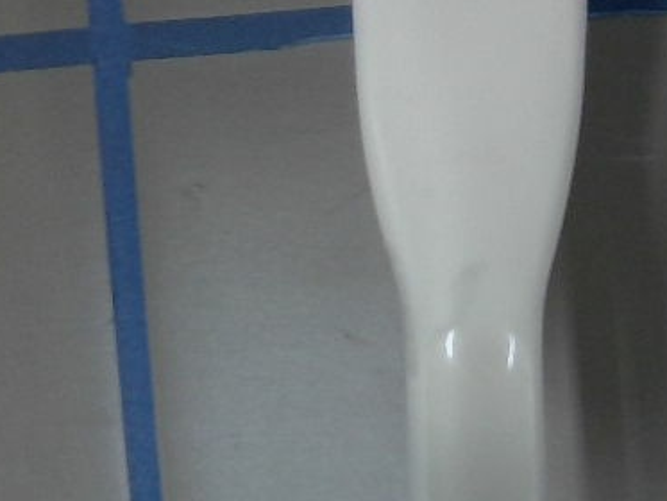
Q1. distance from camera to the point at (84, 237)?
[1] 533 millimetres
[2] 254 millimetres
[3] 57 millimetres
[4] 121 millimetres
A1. 2

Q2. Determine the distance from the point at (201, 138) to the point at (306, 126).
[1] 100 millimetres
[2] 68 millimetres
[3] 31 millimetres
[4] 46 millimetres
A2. 3

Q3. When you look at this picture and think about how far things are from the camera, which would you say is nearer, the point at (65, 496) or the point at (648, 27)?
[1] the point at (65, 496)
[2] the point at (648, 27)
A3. 2

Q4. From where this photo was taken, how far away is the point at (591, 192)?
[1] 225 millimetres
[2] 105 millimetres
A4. 1

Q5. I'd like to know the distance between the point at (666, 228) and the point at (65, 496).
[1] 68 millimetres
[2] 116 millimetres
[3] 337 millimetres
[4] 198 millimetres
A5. 4

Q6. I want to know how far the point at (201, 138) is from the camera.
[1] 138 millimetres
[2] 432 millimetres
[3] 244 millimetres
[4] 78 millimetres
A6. 3

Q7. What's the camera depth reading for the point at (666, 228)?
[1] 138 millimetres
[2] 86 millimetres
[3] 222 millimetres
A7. 3

